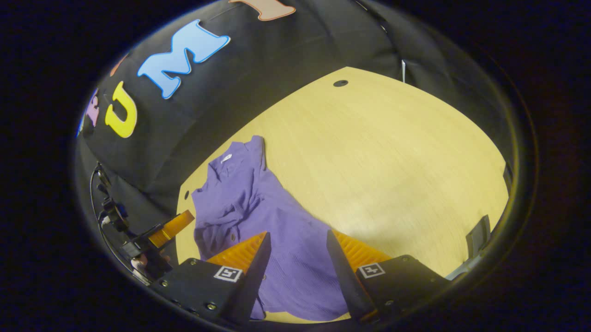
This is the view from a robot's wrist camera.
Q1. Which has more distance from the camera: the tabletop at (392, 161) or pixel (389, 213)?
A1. tabletop at (392, 161)

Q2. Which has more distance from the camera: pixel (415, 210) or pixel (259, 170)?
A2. pixel (259, 170)

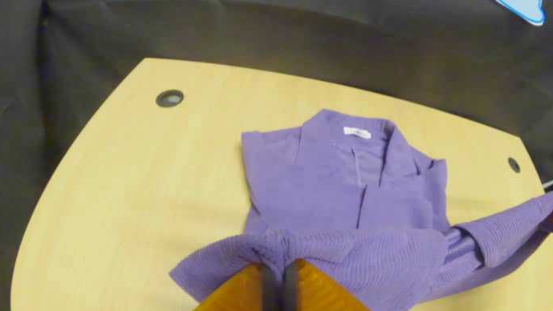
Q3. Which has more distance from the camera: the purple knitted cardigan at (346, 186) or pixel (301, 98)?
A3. pixel (301, 98)

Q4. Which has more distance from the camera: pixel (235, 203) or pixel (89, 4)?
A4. pixel (89, 4)

